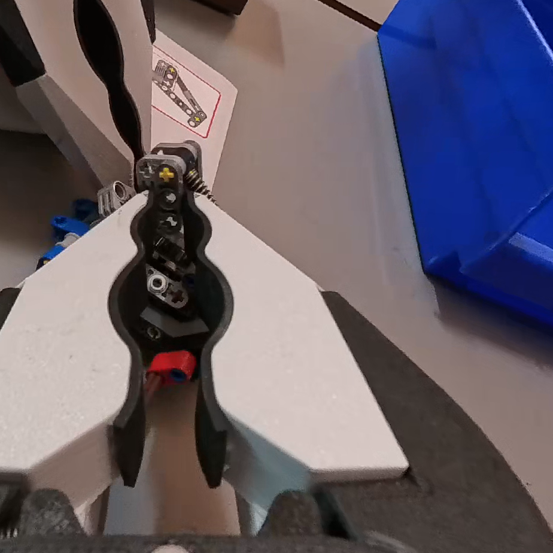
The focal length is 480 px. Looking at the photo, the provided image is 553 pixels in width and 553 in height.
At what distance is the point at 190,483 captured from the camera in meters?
0.161

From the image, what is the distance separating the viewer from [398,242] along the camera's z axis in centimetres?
29.6

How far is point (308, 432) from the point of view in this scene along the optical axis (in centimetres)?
7.3

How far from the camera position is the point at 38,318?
8.0 cm

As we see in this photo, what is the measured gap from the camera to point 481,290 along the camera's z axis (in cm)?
29.7

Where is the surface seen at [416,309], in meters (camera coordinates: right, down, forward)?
(0.068, 0.016, 0.273)

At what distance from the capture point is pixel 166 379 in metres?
0.154

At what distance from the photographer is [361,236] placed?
280 millimetres

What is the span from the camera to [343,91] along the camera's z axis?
358mm

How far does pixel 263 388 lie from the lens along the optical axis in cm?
7.7
